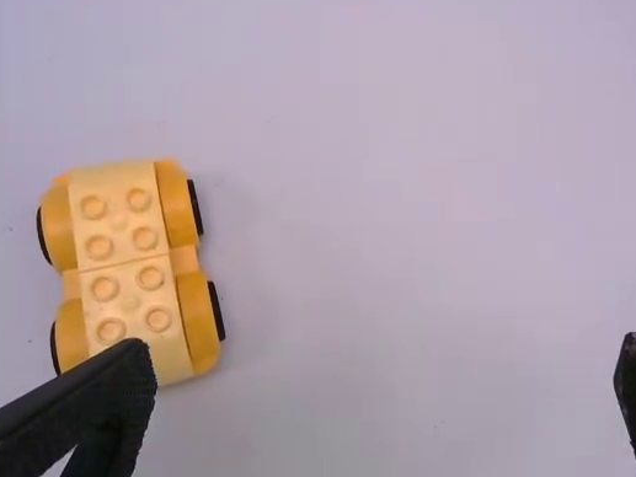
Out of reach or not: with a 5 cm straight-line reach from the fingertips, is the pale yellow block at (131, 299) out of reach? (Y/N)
Y
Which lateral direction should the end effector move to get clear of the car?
right
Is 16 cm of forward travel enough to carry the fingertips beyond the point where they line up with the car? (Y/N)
Y
